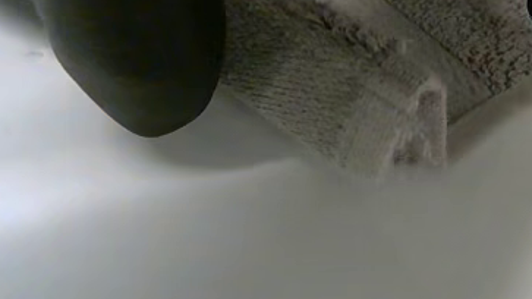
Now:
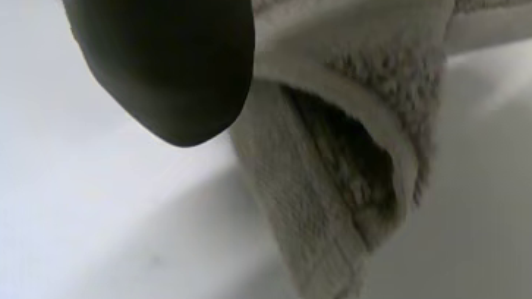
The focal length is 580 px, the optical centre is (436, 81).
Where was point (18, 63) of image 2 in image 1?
out of view
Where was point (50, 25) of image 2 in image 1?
out of view
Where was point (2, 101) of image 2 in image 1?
out of view
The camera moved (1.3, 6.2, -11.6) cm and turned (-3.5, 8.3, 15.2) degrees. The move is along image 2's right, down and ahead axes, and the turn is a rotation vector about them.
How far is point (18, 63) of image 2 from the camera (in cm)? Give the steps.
In image 1: out of view, so can't triangulate
Estimated depth ~ 15.0 cm
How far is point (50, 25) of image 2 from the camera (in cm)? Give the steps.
In image 1: out of view, so can't triangulate
Estimated depth ~ 16.5 cm
